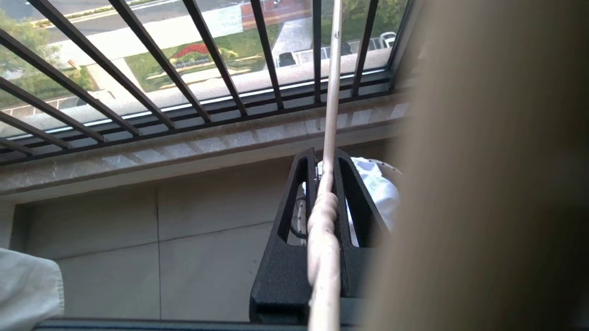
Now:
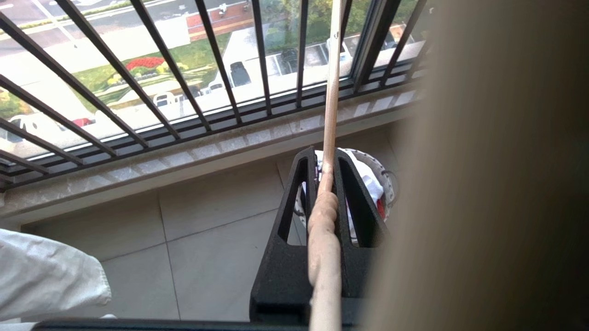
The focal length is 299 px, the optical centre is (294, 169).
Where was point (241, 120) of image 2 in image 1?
[246, 112]
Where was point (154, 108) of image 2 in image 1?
[137, 94]
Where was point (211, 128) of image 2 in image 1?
[211, 119]
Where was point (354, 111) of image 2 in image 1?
[389, 112]
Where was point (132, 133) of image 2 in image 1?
[118, 118]
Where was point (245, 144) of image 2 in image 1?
[254, 140]
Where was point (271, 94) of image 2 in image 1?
[282, 85]
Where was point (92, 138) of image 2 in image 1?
[74, 122]
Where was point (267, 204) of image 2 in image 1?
[273, 212]
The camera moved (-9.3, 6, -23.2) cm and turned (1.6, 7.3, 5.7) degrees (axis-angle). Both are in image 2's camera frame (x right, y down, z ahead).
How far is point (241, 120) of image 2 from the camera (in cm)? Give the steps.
Match in image 1: (246, 112)
Lens distortion: small
Corrected for the turn = (246, 112) rotated by (-1.6, -7.3, -5.7) degrees = (201, 126)
Disparity in x = 201 - 241 = -40 px
Pixels from centre = 201 - 294 = -93 px
Depth = (focal length * move right - pixels from centre * move ahead) / disparity = (299 * (-9.3) - (-93) * (-23.2)) / (-40) = (-2780.7 - 2157.6) / (-40) = -4938.3 / (-40) = 123.5 cm
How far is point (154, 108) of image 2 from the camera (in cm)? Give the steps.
Match in image 1: (137, 94)
Lens distortion: small
Corrected for the turn = (137, 94) rotated by (-1.6, -7.3, -5.7) degrees = (79, 116)
Disparity in x = 79 - 154 = -75 px
Pixels from centre = 79 - 294 = -215 px
Depth = (focal length * move right - pixels from centre * move ahead) / disparity = (299 * (-9.3) - (-215) * (-23.2)) / (-75) = (-2780.7 - 4988) / (-75) = -7768.7 / (-75) = 103.6 cm
